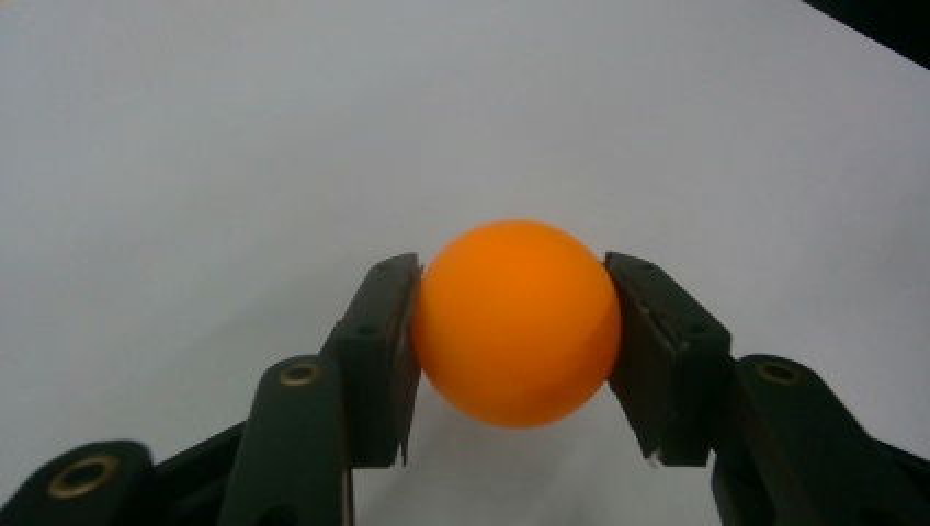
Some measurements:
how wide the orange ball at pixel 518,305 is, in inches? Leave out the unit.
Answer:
1.3
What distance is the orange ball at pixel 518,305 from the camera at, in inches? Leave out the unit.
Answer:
2.7
